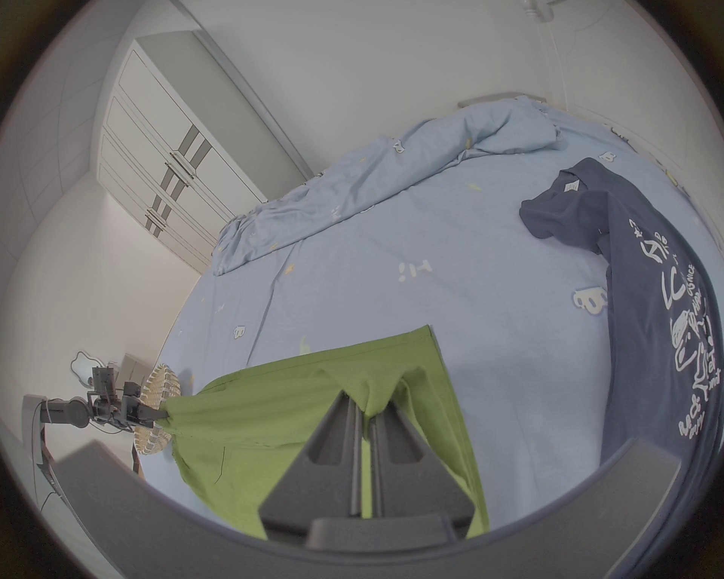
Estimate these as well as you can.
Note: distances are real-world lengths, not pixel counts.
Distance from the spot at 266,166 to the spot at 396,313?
~132.7 centimeters
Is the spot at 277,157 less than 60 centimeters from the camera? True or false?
false
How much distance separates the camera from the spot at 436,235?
~29.4 centimeters
